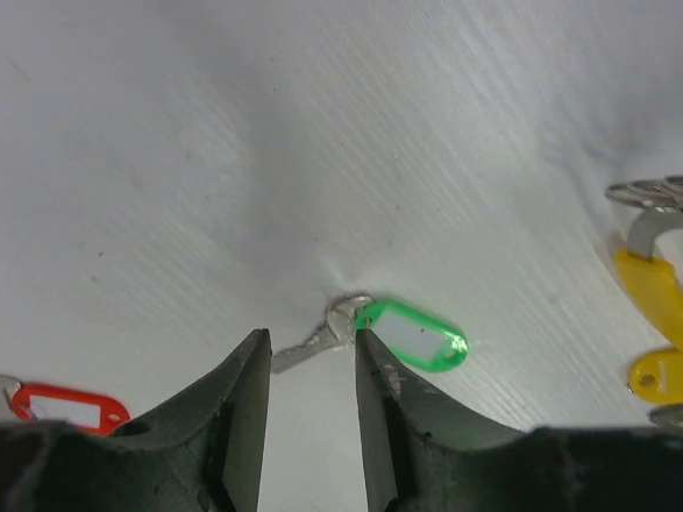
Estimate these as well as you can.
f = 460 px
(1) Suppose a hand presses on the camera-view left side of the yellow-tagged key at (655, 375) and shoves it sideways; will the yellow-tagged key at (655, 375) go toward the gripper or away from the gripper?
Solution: Away from the gripper
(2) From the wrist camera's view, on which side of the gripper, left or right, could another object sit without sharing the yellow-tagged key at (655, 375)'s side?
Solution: Left
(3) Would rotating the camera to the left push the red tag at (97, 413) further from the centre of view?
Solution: No
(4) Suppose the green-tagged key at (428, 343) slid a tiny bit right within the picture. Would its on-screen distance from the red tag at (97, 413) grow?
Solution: Yes
